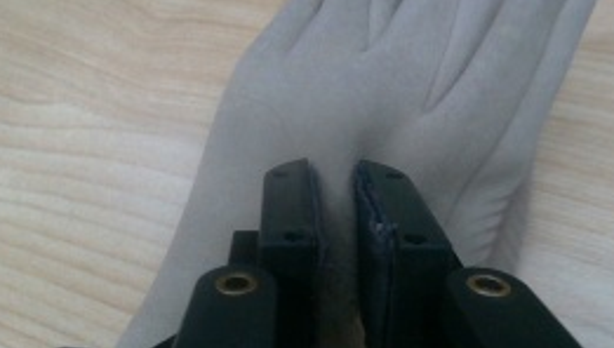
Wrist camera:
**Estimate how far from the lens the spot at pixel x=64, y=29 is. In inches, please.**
Approximately 7.6 inches.

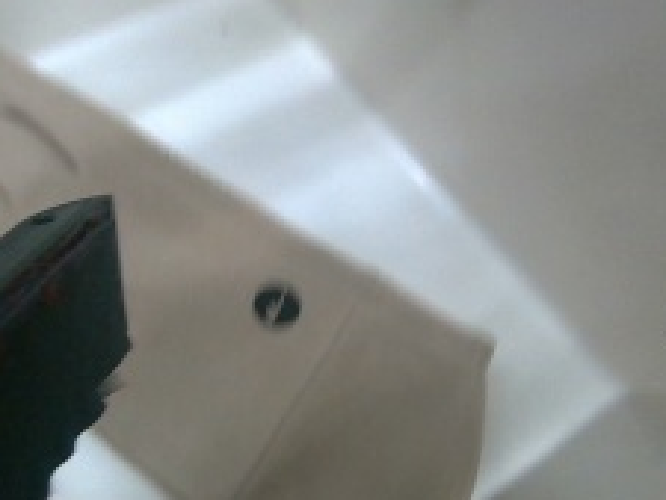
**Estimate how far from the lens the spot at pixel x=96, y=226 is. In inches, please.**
Approximately 3.4 inches.

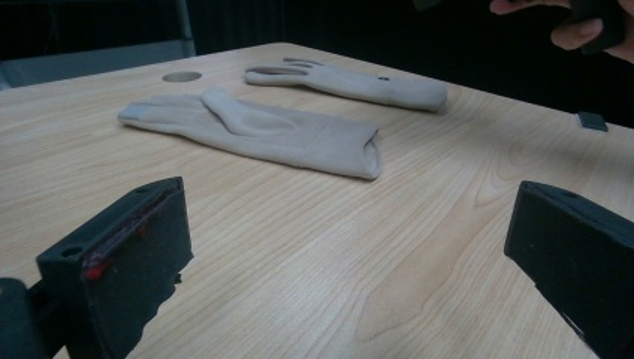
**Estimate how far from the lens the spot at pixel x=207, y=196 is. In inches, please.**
Approximately 8.5 inches.

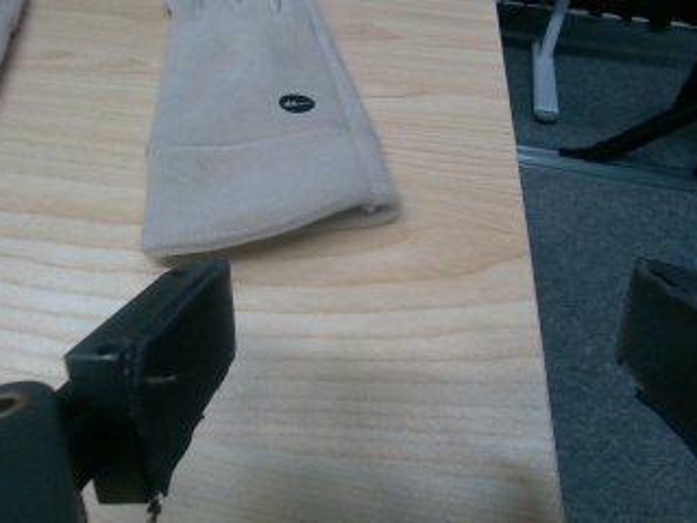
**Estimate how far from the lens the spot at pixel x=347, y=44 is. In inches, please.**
Approximately 10.6 inches.

